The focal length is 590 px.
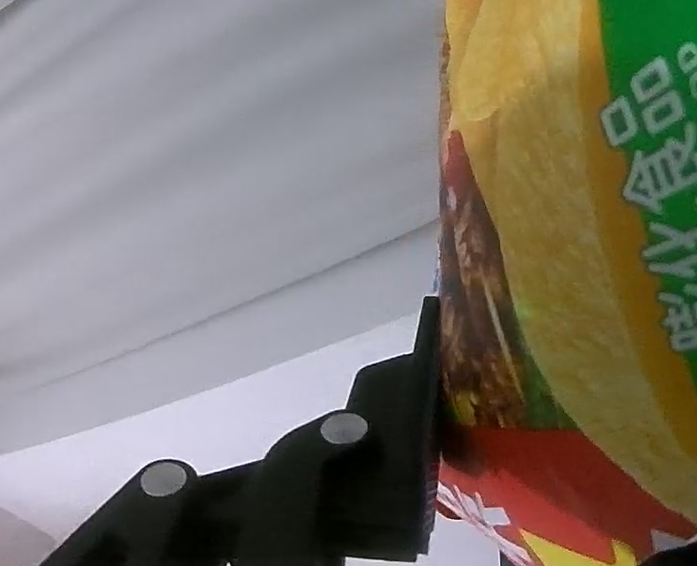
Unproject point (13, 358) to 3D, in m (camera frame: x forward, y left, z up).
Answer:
(1.731, 1.110, -0.292)

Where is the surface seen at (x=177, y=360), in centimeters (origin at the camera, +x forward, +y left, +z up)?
(156.4, 46.6, -21.9)

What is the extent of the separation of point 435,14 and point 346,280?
25.71 inches

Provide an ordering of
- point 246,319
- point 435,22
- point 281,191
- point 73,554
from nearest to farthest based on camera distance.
point 73,554 → point 435,22 → point 281,191 → point 246,319

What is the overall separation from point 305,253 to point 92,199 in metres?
0.537

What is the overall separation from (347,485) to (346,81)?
3.719 feet

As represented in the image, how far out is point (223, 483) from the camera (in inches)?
3.16

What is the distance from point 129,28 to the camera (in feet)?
3.449

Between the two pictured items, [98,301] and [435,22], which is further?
[98,301]

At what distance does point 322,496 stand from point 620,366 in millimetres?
41

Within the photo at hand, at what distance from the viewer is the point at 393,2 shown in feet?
3.341

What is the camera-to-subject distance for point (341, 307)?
4.536 ft

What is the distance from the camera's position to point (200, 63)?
1103mm

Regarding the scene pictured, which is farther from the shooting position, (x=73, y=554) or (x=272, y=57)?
(x=272, y=57)

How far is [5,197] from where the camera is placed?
4.315ft

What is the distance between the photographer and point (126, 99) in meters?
1.153

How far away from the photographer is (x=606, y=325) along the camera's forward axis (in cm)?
5.9
